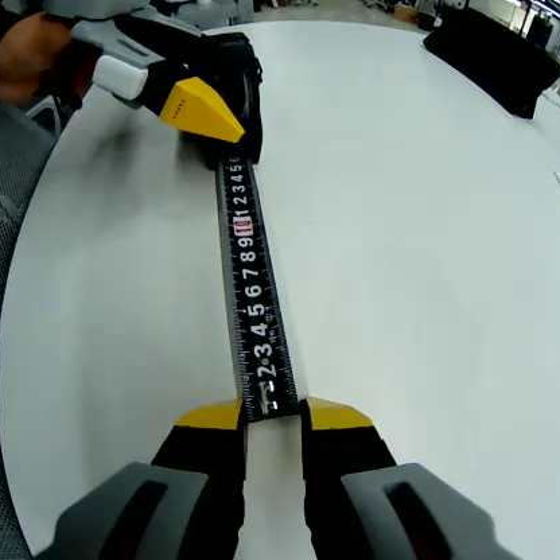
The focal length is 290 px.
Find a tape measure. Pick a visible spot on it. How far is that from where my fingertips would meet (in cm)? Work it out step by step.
Where the fingertips would meet: at (274, 397), depth ≈ 12.5 cm
Tape measure: at (259, 339), depth ≈ 12.3 cm
Ahead = object depth - fingertip depth = 12.3 - 12.5 = -0.2 cm
Right of the fingertips ≈ -0.7 cm
Down from the fingertips ≈ -3.0 cm
Straight-line distance = √(ahead² + right² + down²) = √((-0.2)² + (-0.7)² + (-3.0)²) = 3.1 cm
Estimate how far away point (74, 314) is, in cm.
14.8
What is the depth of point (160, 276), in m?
0.16
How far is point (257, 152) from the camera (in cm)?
17.9
